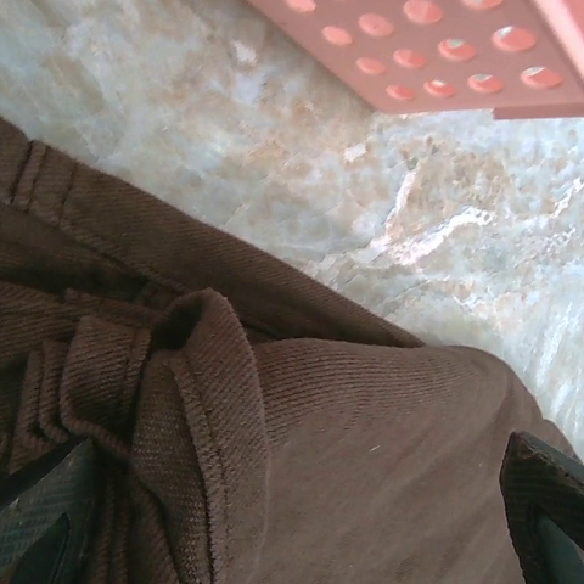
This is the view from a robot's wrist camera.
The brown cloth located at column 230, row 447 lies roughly 1.7 cm from the fingertips.
